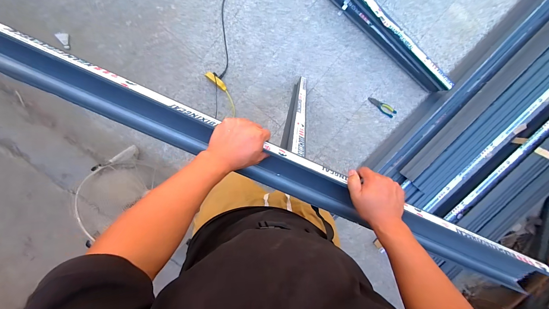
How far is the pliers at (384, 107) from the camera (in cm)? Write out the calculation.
Edge pixels: (368, 97), (393, 116)
Actual size across the view ≈ 18.9 cm
Size in pixels = √((393 - 368)² + (116 - 97)²) = 31 px
Focal length ≈ 230 px
Depth = focal length × actual size / size in pixels = 230 × 18.9 / 31 = 140.2 cm
